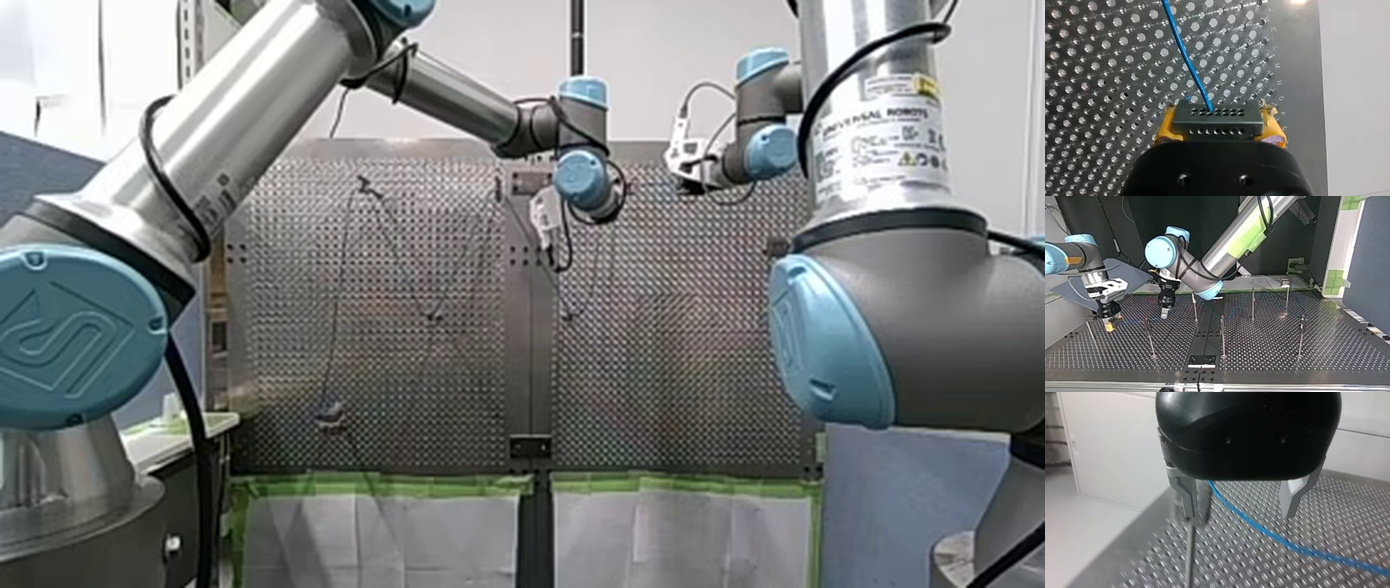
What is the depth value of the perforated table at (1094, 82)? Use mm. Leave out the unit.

282

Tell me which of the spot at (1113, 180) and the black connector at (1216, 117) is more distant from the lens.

spot at (1113, 180)

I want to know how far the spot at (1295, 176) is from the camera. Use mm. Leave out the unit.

76

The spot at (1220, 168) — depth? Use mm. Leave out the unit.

77

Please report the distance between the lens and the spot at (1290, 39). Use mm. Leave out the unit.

268

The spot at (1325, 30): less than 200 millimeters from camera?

no

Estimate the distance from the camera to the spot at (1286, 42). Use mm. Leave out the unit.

270

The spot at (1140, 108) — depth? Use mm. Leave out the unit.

294

